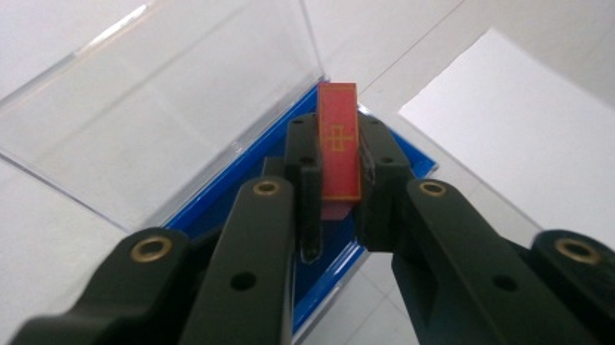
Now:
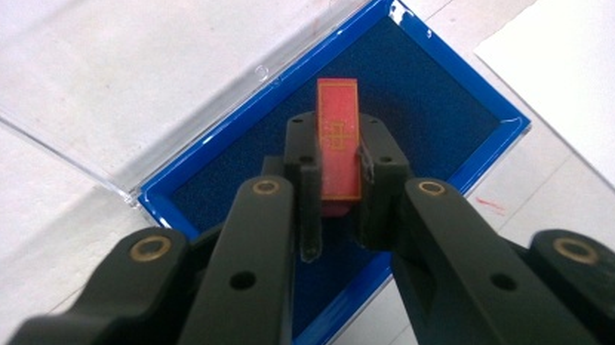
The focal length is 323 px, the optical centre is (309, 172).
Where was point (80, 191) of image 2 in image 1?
[111, 242]
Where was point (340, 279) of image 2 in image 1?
[297, 291]
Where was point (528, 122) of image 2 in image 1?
[434, 162]
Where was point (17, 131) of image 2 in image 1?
[68, 202]
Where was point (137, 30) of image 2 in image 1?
[149, 123]
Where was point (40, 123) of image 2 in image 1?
[84, 196]
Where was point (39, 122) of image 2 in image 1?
[83, 195]
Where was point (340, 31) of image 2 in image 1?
[290, 113]
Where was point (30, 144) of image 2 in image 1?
[77, 211]
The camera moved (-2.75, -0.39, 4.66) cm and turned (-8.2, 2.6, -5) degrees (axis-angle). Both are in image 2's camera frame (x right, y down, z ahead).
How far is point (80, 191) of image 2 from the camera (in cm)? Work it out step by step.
Same point in image 1: (111, 242)
Lens distortion: small
Corrected for the turn = (111, 242) rotated by (8.2, -2.6, 5) degrees = (90, 178)
Disparity in y = 178 - 191 = -13 px
Pixels from centre = 178 - 172 = 6 px
Depth = (focal length * move down - pixels from centre * move ahead) / disparity = (323 * (-0.39) - 6 * 4.66) / (-13) = (-125.97 - 27.96) / (-13) = -153.93 / (-13) = 11.8 cm
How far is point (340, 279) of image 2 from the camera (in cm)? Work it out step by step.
Same point in image 1: (297, 291)
Lens distortion: small
Corrected for the turn = (297, 291) rotated by (8.2, -2.6, 5) degrees = (275, 239)
Disparity in x = 275 - 340 = -65 px
Pixels from centre = 275 - 309 = -34 px
Depth = (focal length * move right - pixels from centre * move ahead) / disparity = (323 * (-2.75) - (-34) * 4.66) / (-65) = (-888.25 - (-158.44)) / (-65) = -729.81 / (-65) = 11.2 cm
